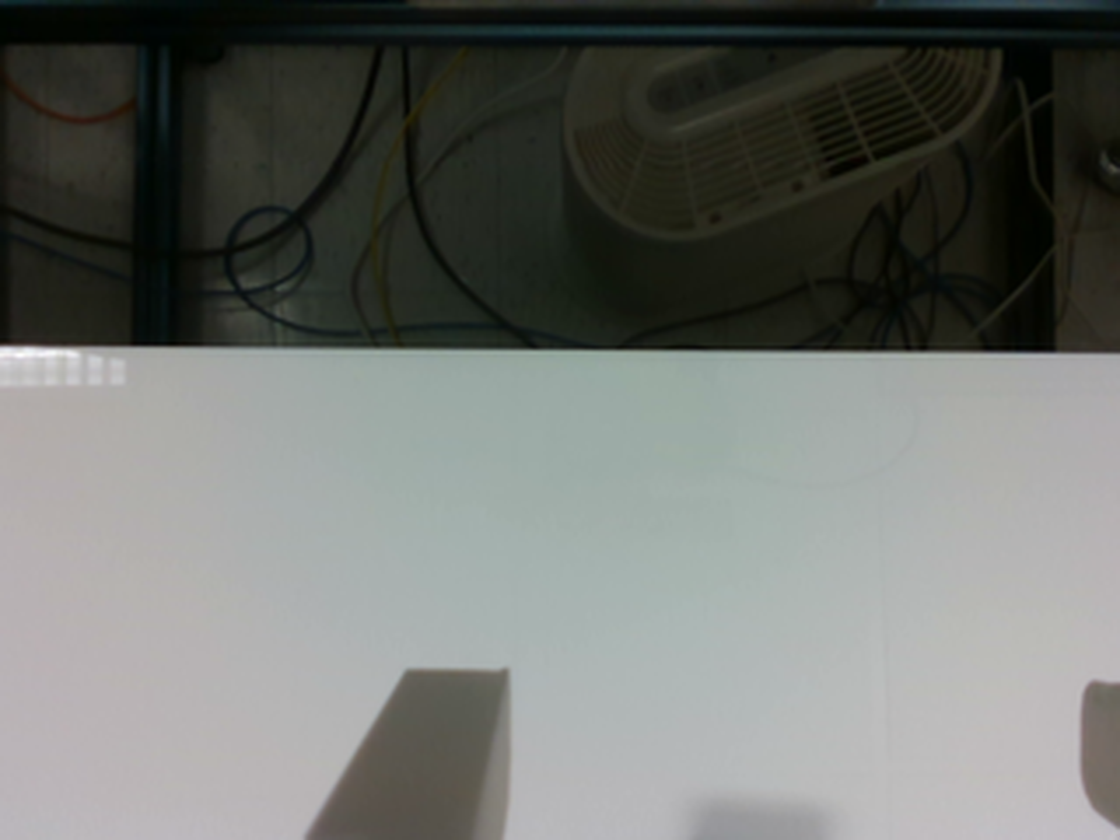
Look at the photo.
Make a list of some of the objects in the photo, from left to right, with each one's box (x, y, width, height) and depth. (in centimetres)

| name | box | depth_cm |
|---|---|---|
| black cable | [0, 46, 385, 213] | 147.1 |
| white cable | [357, 46, 210, 224] | 147.1 |
| black cable | [402, 46, 134, 300] | 145.2 |
| black cable | [892, 175, 36, 175] | 146.5 |

